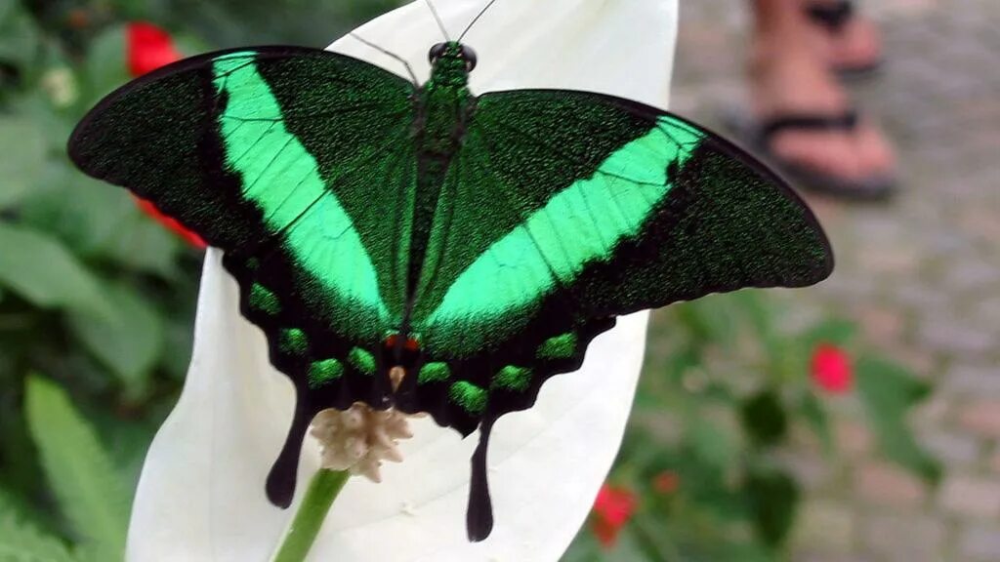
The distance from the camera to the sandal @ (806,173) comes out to 1.6 metres.
